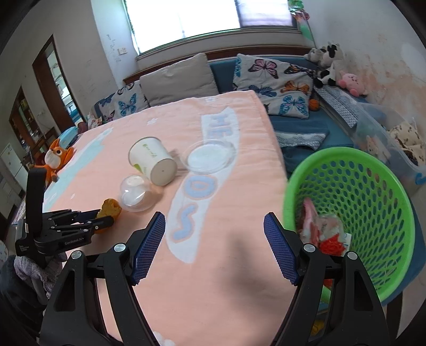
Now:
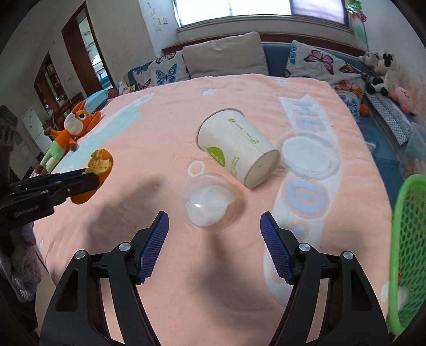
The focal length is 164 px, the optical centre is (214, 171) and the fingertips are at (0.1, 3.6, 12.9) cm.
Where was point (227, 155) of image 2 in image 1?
[141, 167]
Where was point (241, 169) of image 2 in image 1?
[148, 175]
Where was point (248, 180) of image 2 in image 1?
[156, 181]
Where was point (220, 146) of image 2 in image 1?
[138, 162]
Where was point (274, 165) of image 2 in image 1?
[175, 169]
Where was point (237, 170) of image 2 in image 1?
[147, 175]
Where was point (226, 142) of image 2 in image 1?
[140, 159]
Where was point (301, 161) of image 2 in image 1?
[200, 162]
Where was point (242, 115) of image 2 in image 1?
[156, 139]
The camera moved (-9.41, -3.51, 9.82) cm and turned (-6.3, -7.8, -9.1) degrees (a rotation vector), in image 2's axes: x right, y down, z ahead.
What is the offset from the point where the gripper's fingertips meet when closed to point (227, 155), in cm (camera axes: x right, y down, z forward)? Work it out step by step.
Same point in image 1: (141, 167)
Lens distortion: too large to triangulate
Depth ≈ 16.7 cm
Right of the camera = (x - centre x) * depth / focal length = (227 - 214) * 16.7 / 164 = 1.3 cm
Down from the camera = (y - centre y) * depth / focal length = (155 - 171) * 16.7 / 164 = -1.6 cm
Offset = (right, down, depth) - fingertips = (1.3, -1.6, 16.7) - (0.1, 3.6, 12.9) = (1.2, -5.2, 3.8) cm
Between the fingers? no
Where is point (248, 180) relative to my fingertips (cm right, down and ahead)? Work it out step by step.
Same point in image 1: (156, 181)
Lens distortion: too large to triangulate
Depth ≈ 16.3 cm
Right of the camera = (x - centre x) * depth / focal length = (248 - 214) * 16.3 / 164 = 3.4 cm
Down from the camera = (y - centre y) * depth / focal length = (180 - 171) * 16.3 / 164 = 0.9 cm
Offset = (right, down, depth) - fingertips = (3.4, 0.9, 16.3) - (0.1, 3.6, 12.9) = (3.3, -2.7, 3.4) cm
Between the fingers? no
